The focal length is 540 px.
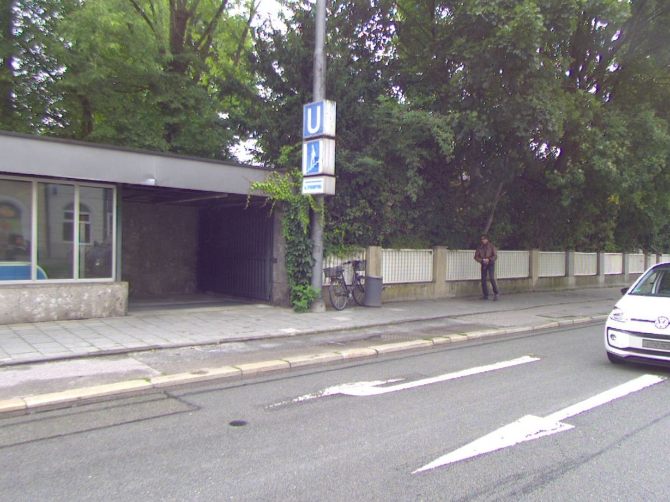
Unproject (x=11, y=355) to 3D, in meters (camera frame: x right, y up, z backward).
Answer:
(-4.11, -1.28, -6.77)

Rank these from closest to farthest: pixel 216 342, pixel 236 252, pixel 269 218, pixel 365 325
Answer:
pixel 216 342, pixel 365 325, pixel 269 218, pixel 236 252

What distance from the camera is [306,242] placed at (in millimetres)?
12210

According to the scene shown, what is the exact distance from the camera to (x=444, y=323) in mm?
11326

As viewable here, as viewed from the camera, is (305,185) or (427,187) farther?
(427,187)

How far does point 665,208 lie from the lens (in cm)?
2604

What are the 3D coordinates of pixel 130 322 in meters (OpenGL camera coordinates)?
(-3.61, -1.22, -9.44)

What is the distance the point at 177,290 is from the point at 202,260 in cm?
107

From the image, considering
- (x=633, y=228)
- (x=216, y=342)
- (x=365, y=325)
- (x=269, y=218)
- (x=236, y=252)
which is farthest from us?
(x=633, y=228)

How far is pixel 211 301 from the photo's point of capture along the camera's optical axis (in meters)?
12.7

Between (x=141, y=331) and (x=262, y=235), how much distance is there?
465cm

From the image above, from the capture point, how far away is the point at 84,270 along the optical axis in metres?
11.5

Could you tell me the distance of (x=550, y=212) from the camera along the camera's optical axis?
20166 mm

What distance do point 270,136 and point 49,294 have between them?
5791mm

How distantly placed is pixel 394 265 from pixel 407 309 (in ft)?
6.95

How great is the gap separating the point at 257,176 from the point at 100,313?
4.06 meters

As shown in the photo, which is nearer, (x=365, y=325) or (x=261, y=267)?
(x=365, y=325)

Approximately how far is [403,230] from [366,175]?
263 cm

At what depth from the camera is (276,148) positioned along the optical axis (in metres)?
12.8

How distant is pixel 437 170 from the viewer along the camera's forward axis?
14963 millimetres

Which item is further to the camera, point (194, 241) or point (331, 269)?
point (194, 241)

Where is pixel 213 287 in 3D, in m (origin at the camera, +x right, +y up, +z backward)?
(-3.26, -0.94, -14.43)

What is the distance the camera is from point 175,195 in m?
13.2
